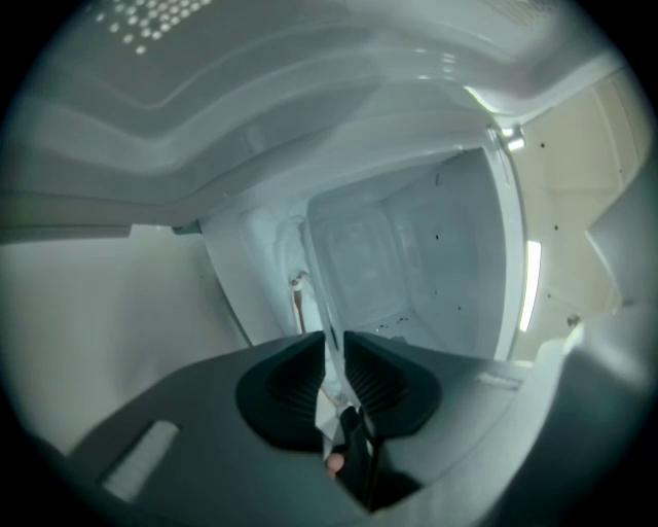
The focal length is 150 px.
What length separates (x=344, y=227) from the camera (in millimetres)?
315

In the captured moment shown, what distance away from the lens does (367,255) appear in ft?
1.131

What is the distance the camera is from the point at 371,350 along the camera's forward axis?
74 mm

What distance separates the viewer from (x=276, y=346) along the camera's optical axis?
77 millimetres

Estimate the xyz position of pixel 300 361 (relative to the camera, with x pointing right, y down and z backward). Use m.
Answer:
(-0.016, 0.058, -0.076)

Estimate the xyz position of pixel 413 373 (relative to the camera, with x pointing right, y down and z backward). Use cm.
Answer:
(3.8, 5.1, -5.4)

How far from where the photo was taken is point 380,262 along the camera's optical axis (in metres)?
0.348

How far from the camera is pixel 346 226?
1.034 ft

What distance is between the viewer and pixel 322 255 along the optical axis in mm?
316

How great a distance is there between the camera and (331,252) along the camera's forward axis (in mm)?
322

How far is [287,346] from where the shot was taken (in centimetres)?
7.8
